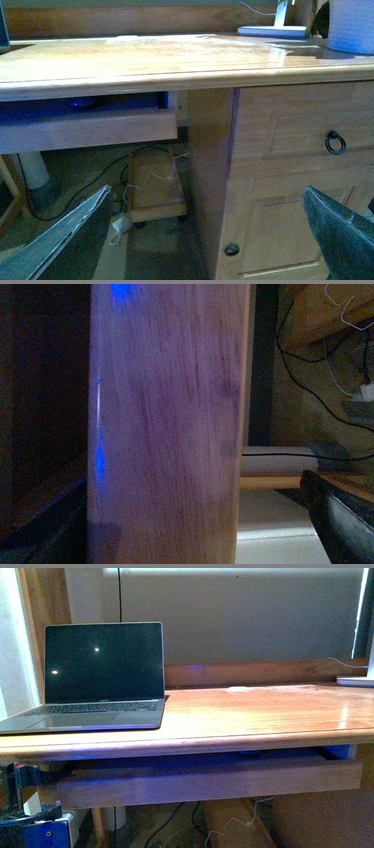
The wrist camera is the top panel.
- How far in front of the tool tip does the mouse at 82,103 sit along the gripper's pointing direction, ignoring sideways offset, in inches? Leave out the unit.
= 9.8
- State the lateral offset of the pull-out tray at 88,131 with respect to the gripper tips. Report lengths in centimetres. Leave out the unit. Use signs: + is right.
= -15.4
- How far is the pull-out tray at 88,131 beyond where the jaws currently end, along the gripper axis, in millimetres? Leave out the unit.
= 228
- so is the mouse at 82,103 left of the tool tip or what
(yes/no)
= Yes.
